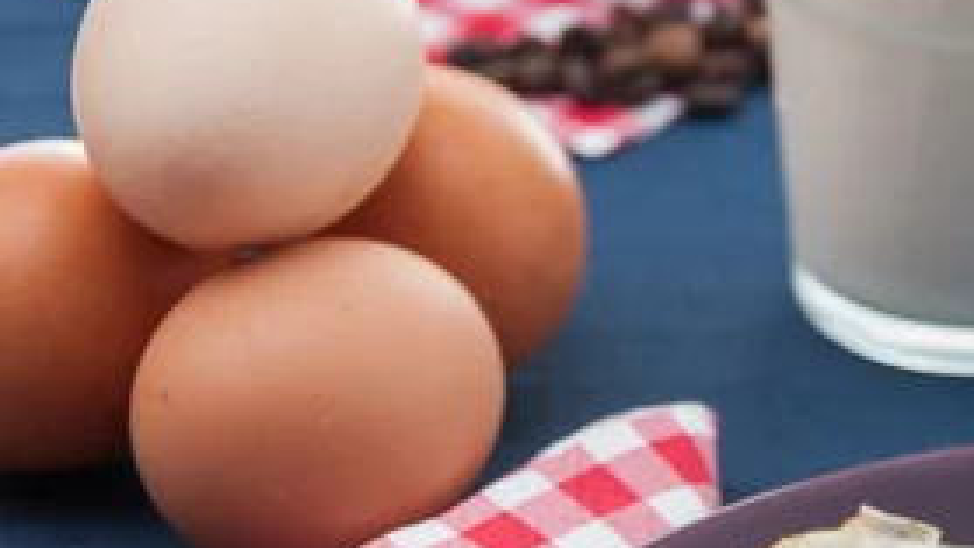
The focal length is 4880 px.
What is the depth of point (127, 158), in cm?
63.2
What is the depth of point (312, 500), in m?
0.633
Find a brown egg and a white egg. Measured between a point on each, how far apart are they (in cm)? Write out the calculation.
Brown egg: at (315, 403), depth ≈ 62.7 cm
White egg: at (249, 71), depth ≈ 62.9 cm
Gap in the image plane ≈ 4.4 cm
Depth gap = 62.9 - 62.7 = 0.2 cm
Straight-line distance = sqrt(gap in the image plane^2 + depth gap^2) = sqrt(4.4^2 + 0.2^2) = 4.4 cm
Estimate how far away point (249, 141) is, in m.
0.629
